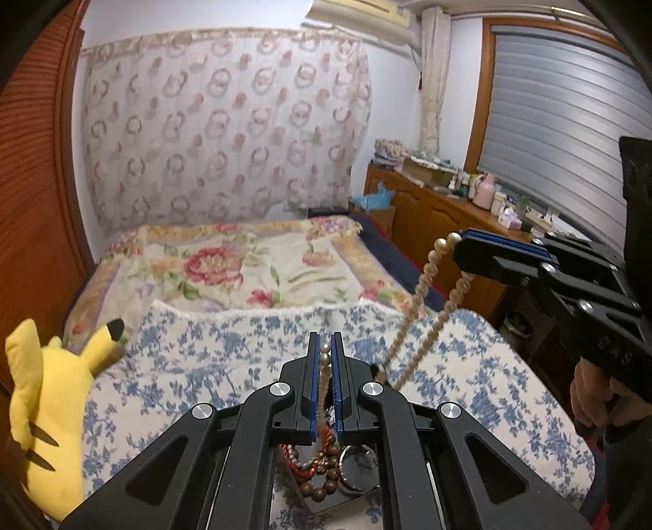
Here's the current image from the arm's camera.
camera proximity the surface at (380, 298) vs the surface at (344, 224) ... surface at (380, 298)
estimated 3D distance, the surface at (260, 180) to the surface at (344, 224) (cm) ... 88.6
the surface at (260, 180) depth from viewpoint (cm) ... 181.1
the surface at (260, 408) depth (cm) ... 7.0
